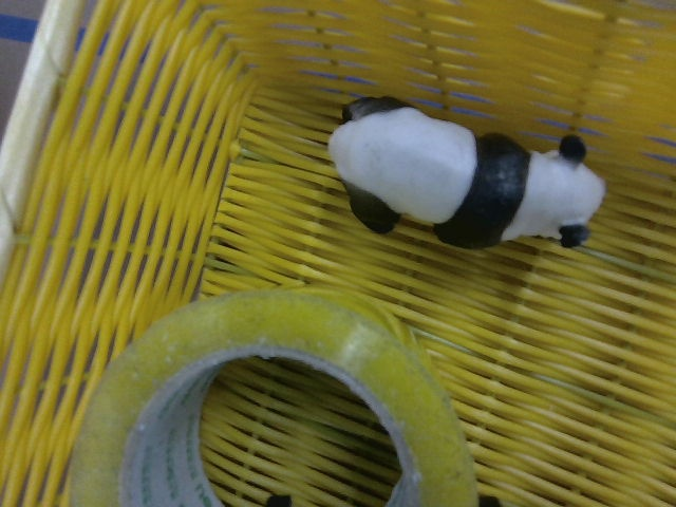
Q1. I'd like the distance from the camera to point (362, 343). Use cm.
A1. I'd estimate 12.4cm.

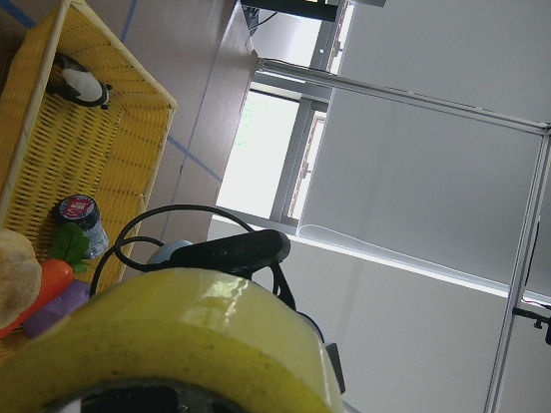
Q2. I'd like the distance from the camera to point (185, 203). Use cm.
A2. I'd estimate 106.4cm.

